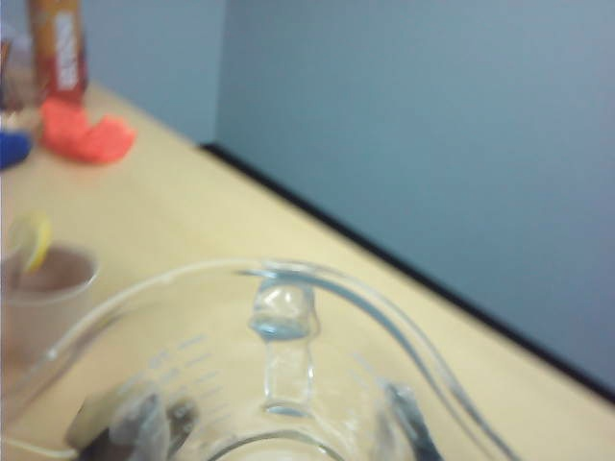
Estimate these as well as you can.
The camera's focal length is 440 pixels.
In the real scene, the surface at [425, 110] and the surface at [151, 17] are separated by 1.32m, point to point.
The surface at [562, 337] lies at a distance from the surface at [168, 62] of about 2.11m.
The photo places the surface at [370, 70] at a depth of 1.77m.
